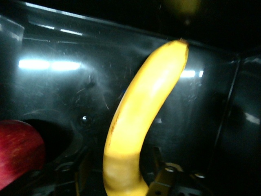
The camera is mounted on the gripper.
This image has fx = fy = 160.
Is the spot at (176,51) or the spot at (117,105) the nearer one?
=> The spot at (176,51).
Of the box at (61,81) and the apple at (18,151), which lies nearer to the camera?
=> The apple.
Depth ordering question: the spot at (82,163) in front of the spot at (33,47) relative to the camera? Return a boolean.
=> True
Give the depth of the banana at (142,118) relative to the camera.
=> Around 0.133m.
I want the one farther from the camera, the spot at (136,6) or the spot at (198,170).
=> The spot at (198,170).
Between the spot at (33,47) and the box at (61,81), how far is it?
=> Around 0.047m.
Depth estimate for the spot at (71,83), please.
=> Around 0.171m.
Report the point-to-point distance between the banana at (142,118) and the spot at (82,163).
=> Around 0.061m.
